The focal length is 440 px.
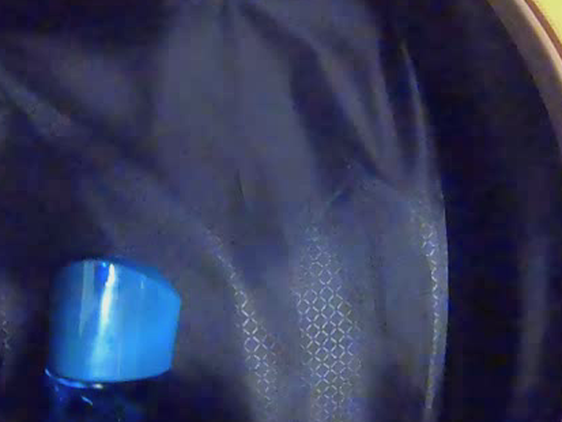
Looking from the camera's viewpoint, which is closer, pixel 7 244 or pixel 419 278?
pixel 7 244

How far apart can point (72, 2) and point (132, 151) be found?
0.224ft

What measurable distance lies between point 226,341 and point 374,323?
54 millimetres

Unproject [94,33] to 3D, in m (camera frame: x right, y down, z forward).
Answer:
(-0.056, -0.070, 0.128)

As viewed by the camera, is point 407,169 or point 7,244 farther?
point 407,169

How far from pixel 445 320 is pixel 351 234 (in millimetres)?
55

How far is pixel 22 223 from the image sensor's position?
112 mm

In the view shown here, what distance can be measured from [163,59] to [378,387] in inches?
5.76

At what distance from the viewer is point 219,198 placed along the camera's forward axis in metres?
0.134

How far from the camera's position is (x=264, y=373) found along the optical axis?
0.130 meters

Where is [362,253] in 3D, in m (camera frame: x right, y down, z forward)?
(0.029, 0.016, 0.150)

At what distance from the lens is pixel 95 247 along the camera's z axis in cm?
11.8

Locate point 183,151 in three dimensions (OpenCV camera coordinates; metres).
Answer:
(-0.029, -0.021, 0.133)

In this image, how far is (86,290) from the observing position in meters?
0.095

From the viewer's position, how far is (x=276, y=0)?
156mm

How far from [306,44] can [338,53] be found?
13 mm

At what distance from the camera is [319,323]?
0.458 ft

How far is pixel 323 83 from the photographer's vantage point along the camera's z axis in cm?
15.6

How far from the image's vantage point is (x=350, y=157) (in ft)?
0.506

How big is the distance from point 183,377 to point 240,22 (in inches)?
5.44
